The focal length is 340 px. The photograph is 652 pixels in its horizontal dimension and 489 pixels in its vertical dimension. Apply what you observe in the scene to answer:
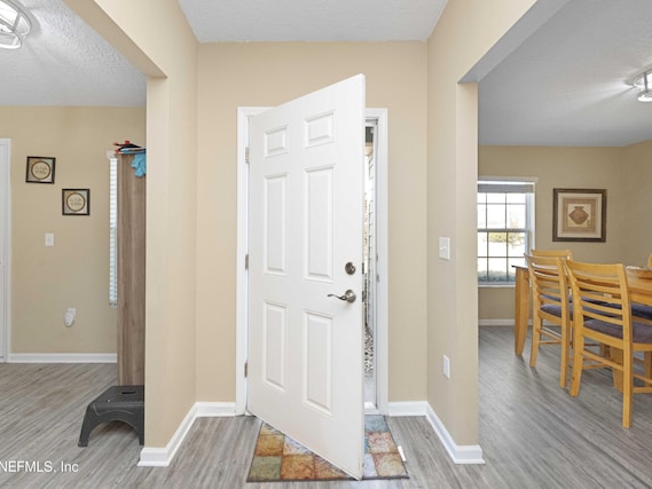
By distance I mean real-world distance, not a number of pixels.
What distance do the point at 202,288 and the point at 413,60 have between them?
2.13 meters

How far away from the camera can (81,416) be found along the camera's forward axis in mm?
2322

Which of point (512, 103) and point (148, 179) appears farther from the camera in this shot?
point (512, 103)

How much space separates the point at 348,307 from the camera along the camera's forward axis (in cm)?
178

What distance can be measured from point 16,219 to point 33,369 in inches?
56.9

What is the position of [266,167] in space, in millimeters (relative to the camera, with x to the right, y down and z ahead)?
(-385, -494, 2209)

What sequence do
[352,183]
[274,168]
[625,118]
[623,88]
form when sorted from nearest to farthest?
[352,183]
[274,168]
[623,88]
[625,118]

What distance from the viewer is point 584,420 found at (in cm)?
233

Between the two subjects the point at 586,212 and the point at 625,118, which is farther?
the point at 586,212

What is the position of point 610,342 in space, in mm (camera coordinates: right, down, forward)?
(1983, 688, 2456)

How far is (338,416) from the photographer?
5.90ft

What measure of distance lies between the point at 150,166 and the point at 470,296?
6.21ft

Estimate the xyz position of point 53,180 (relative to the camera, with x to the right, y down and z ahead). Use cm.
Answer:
(-267, -63, 331)

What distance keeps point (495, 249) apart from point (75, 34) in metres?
5.07

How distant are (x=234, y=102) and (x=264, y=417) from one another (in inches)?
83.2

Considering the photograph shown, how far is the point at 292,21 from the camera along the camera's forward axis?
2.15m

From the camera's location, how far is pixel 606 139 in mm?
4457

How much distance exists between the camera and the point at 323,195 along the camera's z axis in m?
1.89

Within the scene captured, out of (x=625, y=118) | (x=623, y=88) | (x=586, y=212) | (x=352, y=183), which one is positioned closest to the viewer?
(x=352, y=183)

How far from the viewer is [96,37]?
2184 mm

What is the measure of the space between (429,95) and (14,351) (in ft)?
14.3

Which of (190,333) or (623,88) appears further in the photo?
(623,88)

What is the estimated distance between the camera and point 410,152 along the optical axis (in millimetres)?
2383
